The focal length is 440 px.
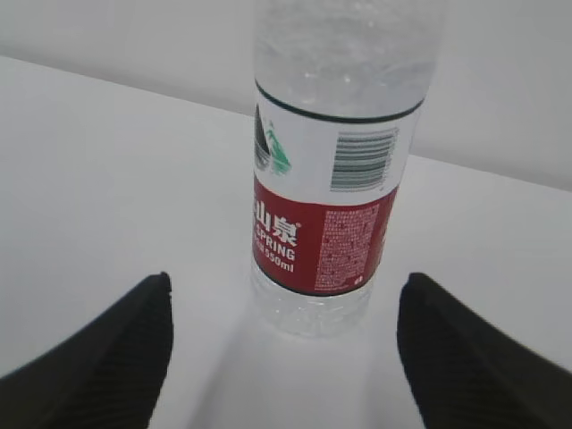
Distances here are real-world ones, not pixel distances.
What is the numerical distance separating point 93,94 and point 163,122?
0.088 metres

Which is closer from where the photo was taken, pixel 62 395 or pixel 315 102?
pixel 62 395

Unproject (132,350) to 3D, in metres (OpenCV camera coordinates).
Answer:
(-0.031, 0.031, 0.089)

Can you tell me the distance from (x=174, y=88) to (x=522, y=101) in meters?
0.305

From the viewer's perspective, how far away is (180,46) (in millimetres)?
403

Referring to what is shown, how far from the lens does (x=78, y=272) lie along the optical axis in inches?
9.58

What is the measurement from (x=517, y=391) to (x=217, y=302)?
0.181 meters

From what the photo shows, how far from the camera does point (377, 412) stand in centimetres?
19.0

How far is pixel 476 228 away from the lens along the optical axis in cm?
29.3

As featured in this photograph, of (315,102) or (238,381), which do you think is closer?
(315,102)

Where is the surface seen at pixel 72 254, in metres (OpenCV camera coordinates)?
(-0.124, 0.032, 0.254)

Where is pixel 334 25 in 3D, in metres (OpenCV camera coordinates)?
(0.014, -0.053, 0.134)

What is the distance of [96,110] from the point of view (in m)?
0.390

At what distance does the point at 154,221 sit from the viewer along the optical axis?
0.280 m

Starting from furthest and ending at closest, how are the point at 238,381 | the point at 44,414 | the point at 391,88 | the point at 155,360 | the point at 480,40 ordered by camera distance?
the point at 480,40
the point at 238,381
the point at 391,88
the point at 155,360
the point at 44,414

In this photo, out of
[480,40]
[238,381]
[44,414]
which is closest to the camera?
[44,414]

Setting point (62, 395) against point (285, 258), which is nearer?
point (62, 395)

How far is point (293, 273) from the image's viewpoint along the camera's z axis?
0.191m

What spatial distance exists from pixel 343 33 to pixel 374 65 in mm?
14

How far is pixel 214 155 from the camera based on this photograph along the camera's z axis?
0.346 m

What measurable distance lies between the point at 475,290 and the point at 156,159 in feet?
0.781

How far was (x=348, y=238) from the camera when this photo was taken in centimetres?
17.6
